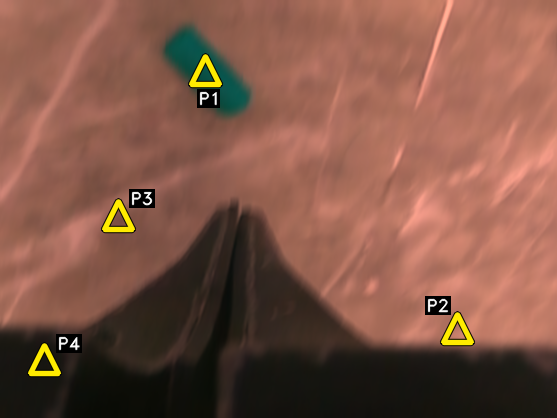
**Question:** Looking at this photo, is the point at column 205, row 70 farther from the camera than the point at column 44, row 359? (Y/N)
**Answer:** Y

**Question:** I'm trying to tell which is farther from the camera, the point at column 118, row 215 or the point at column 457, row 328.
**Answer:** The point at column 457, row 328

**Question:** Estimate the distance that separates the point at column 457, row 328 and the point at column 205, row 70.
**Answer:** 17.7 cm

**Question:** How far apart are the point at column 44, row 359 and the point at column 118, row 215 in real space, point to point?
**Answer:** 17.7 cm

